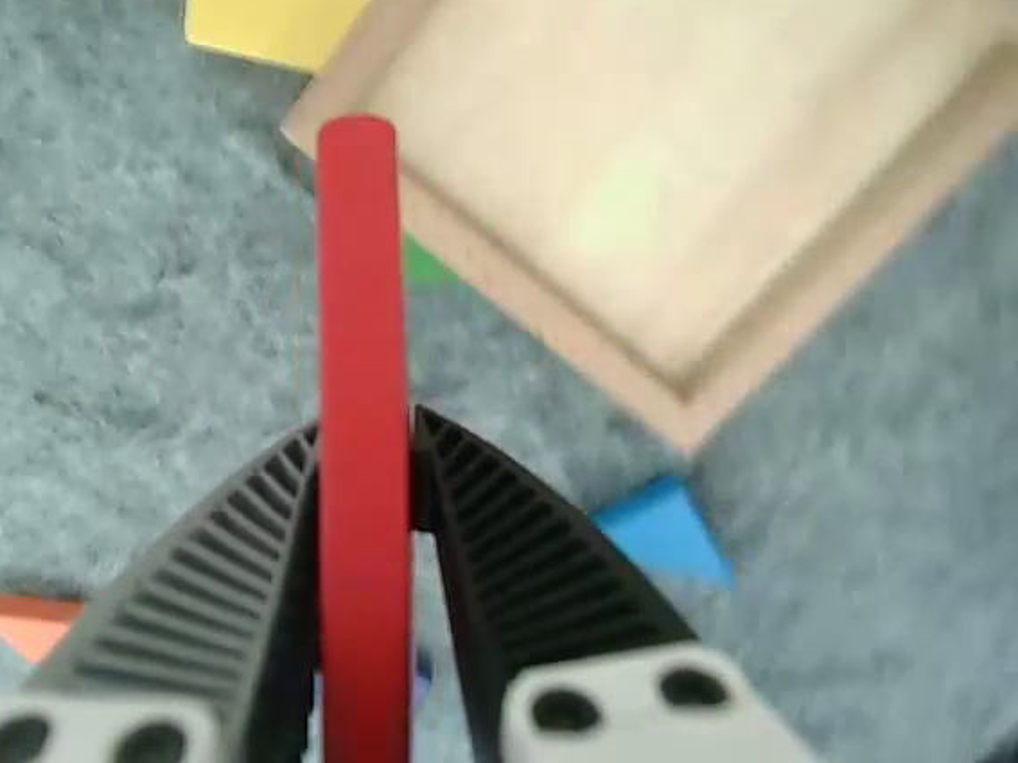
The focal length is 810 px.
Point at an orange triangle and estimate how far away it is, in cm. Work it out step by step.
Pixel: (31, 623)
Edge pixels: (22, 655), (29, 596)
Apparent span = √((29 − 22)² + (655 − 596)²) = 59 px
Real span ≈ 1.6 cm
Depth = focal length × real span ÷ apparent span = 810 × 1.6 ÷ 59 = 22.0 cm
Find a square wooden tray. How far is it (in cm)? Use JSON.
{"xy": [677, 117], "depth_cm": 18.0}
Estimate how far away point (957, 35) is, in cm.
17.6
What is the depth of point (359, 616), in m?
0.088
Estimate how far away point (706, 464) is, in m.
0.212
